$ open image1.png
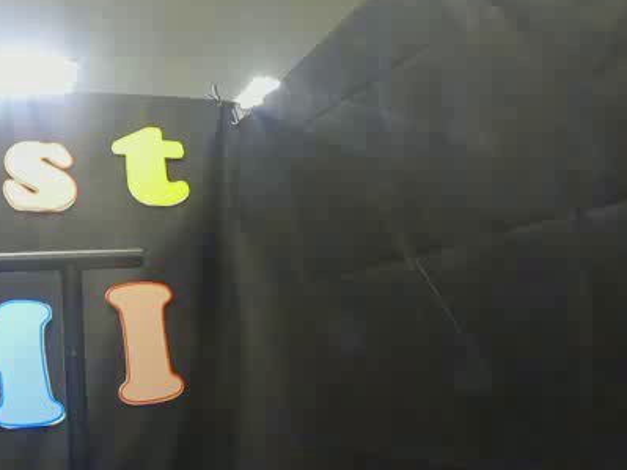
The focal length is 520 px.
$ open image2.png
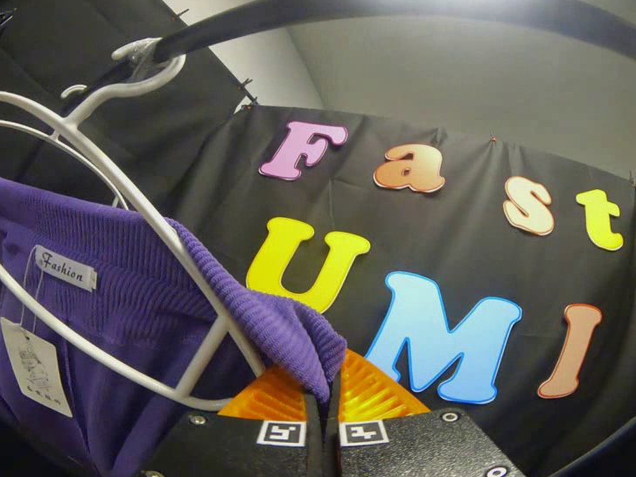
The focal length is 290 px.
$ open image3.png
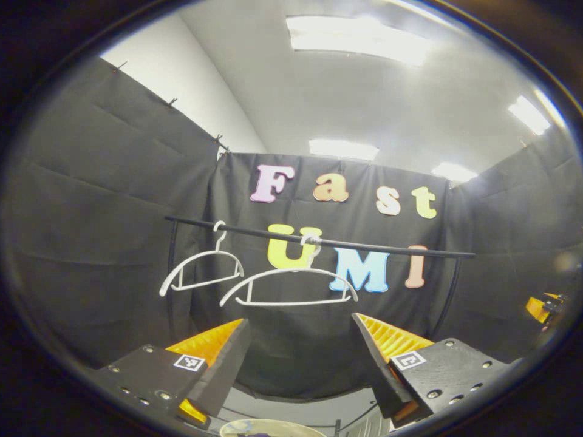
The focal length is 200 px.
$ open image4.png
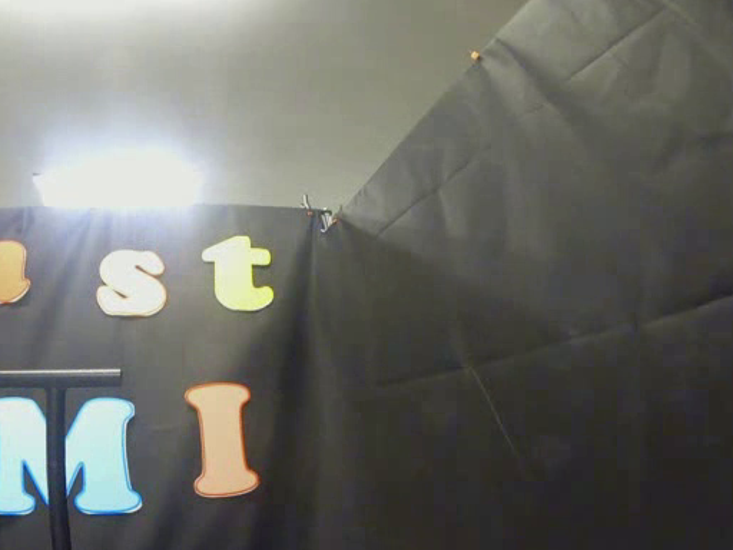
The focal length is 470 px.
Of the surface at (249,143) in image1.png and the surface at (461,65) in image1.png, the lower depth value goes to the surface at (461,65) in image1.png.
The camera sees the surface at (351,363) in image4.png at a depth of 42.1 in.
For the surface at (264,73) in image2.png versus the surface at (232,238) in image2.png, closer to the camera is the surface at (232,238) in image2.png.
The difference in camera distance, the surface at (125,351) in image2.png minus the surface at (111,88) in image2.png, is 1.0 in.
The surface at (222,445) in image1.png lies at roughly 43.0 in from the camera.
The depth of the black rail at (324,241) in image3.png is 18.2 in.
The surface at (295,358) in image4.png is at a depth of 46.4 in.
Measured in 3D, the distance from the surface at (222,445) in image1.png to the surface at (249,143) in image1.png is 34.3 in.
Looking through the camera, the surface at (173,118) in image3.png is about 36.9 in away.
